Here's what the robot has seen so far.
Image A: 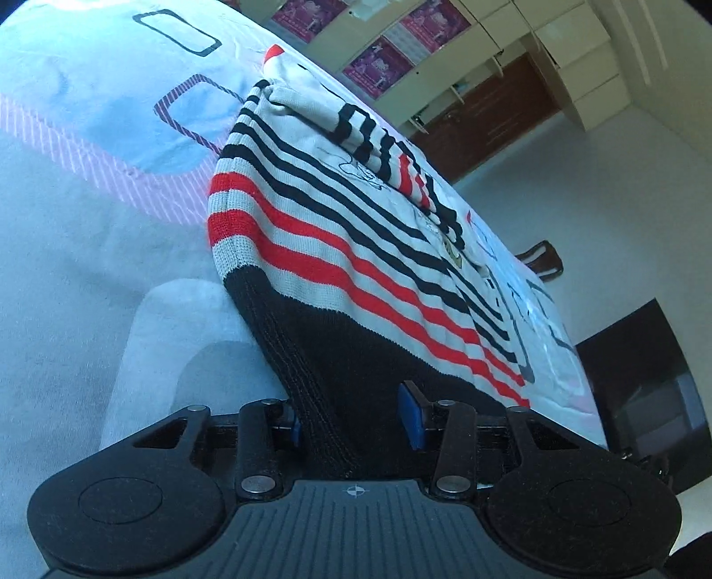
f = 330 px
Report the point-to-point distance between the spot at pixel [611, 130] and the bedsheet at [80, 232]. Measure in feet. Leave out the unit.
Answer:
13.0
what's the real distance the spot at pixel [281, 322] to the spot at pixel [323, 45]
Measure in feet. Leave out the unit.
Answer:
9.1
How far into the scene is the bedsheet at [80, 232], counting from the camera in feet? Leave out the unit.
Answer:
0.3
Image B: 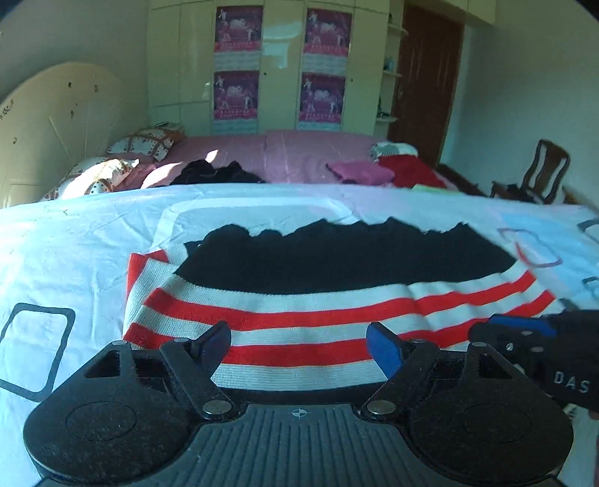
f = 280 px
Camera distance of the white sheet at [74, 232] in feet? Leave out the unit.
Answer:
1.0
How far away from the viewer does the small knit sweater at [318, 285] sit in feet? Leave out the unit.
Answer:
0.7
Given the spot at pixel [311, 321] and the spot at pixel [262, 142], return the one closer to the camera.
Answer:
spot at pixel [311, 321]
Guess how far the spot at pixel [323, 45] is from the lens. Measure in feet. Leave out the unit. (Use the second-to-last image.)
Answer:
6.5
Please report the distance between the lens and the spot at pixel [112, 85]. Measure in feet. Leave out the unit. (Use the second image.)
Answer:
4.0
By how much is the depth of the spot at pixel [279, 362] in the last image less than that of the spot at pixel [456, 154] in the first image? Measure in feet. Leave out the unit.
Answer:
10.5
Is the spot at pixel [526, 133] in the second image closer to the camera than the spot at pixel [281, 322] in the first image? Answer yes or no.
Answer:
no
